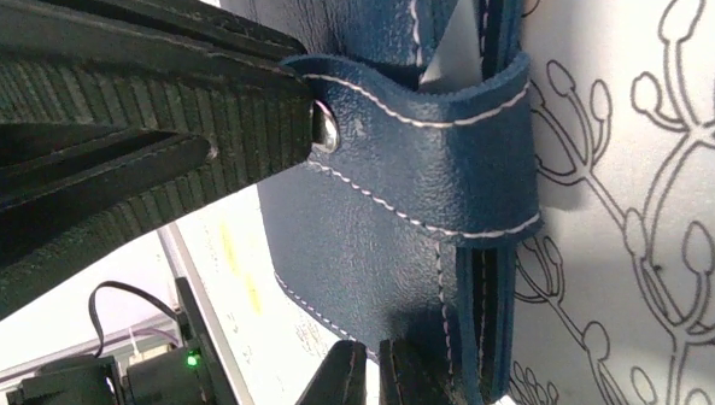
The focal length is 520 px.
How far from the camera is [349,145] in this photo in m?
0.079

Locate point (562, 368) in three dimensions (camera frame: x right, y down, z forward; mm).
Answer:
(30, 25, 77)

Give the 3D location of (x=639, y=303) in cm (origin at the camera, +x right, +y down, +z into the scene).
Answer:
(3.4, 1.2, 6.1)

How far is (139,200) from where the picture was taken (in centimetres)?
7.7

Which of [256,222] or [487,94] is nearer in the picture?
[487,94]

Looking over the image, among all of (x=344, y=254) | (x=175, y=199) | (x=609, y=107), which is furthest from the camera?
(x=344, y=254)

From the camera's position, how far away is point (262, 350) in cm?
27.6

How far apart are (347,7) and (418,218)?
1.28 inches

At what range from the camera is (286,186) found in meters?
0.113

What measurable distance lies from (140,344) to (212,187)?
0.736 meters

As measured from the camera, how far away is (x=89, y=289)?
71.1 centimetres

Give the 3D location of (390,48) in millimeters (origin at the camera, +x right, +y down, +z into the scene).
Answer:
(4, -21, 70)

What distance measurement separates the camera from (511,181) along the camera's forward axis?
0.214 ft

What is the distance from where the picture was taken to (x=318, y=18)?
0.084m

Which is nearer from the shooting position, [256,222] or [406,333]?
[406,333]

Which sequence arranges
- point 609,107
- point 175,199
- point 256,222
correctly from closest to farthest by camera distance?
point 609,107
point 175,199
point 256,222

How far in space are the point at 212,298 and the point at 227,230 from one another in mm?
135

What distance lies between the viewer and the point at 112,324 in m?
0.728

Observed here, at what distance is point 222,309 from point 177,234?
175mm

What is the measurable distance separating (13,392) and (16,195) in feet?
1.170

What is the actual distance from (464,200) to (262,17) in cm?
6.2

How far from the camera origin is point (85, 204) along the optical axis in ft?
0.255
